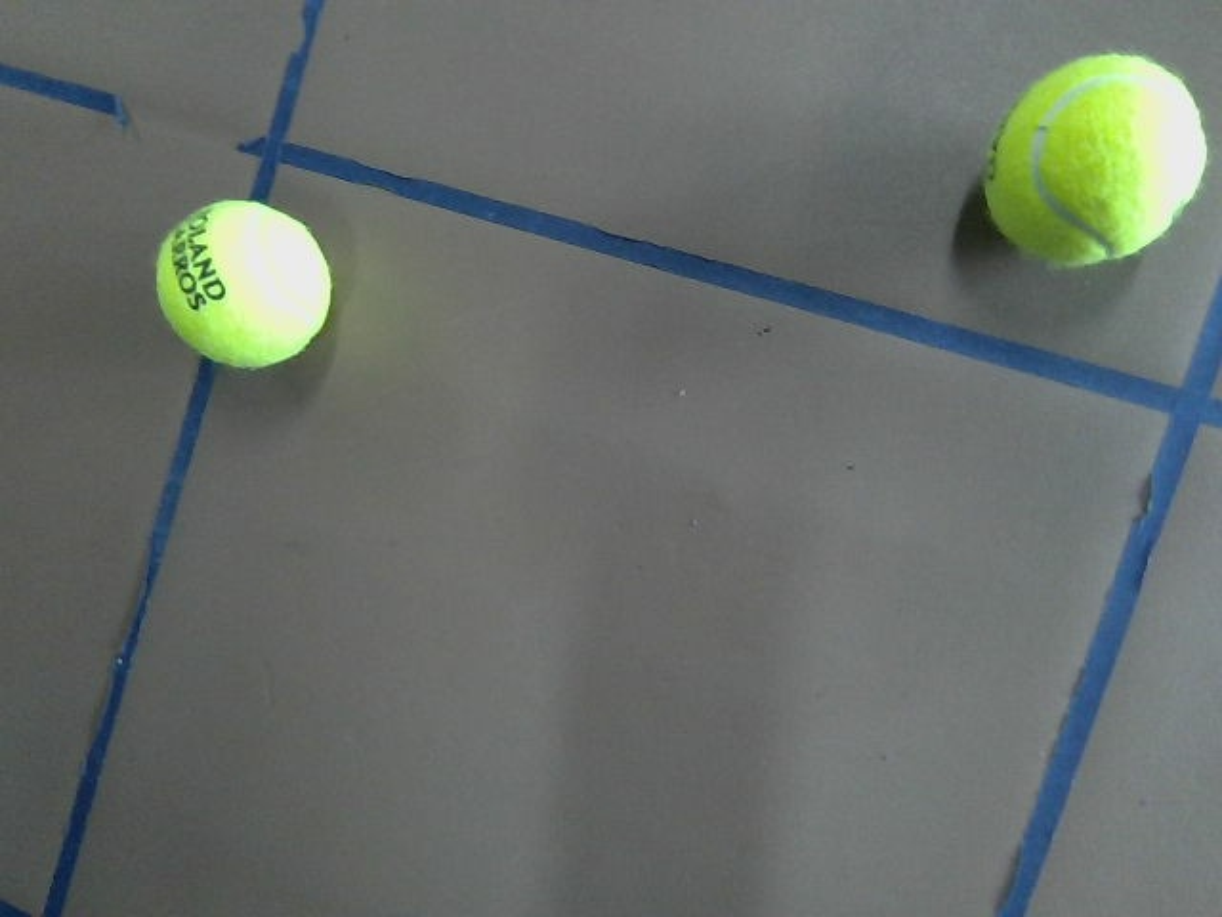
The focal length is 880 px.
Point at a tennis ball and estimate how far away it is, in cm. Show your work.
Location: (1096, 161)
Opposite edges: (1018, 101), (1173, 219)
Size in the image = sqrt((1173 - 1018)^2 + (219 - 101)^2) = 195 px
Physical size ≈ 6.4 cm
Depth = focal length * physical size / size in the image = 880 * 6.4 / 195 = 28.9 cm
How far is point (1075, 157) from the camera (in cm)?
28.5
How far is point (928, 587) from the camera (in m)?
0.35
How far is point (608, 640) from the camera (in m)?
0.38
